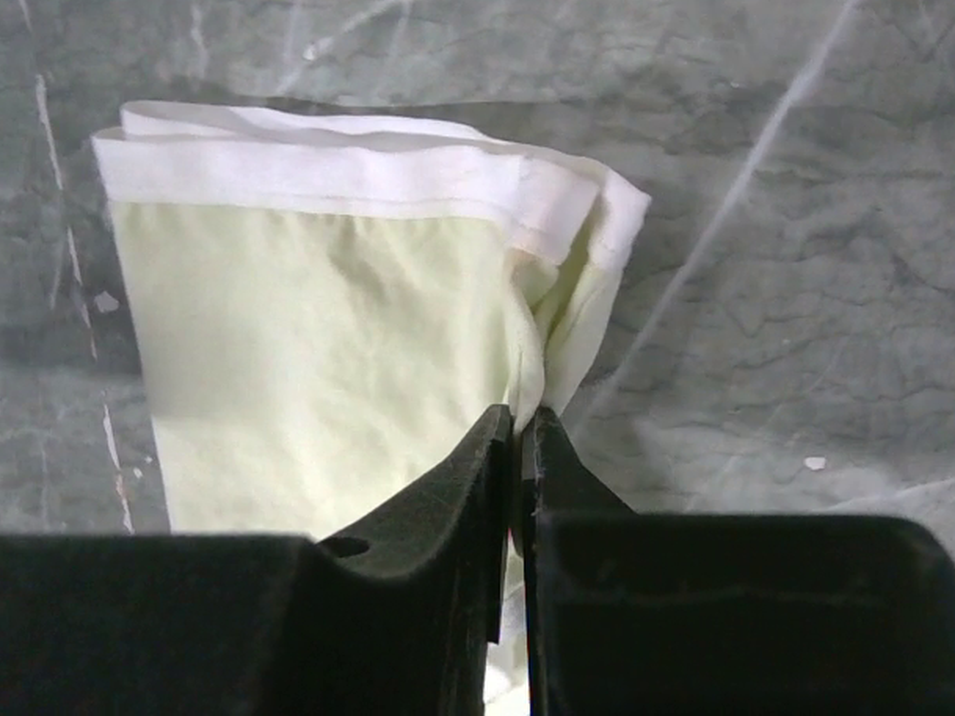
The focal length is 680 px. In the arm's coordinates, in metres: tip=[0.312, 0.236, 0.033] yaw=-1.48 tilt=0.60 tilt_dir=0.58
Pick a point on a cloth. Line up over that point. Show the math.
Cloth: pixel (372, 260)
Spot straight below the gripper: (540, 398)
Error right in the picture ≈ -0.045 m
Error up in the picture ≈ 0.029 m
Picture right, in the arm's axes = (cos(yaw), sin(yaw)) = (cos(-1.48), sin(-1.48)) = (0.091, -0.996)
Picture up, in the arm's axes = (-sin(yaw), cos(yaw)) = (0.996, 0.091)
Move = error right × picture right + error up × picture up = -0.045 × (0.091, -0.996) + 0.029 × (0.996, 0.091) = (0.025, 0.047) m
New position = tip + move = (0.312, 0.236) + (0.025, 0.047) = (0.337, 0.283) m
Distance to move = √(0.025² + 0.047²) = 0.053 m
Already lined up (within 0.02 m)? 0.053 ≥ 0.02, so no
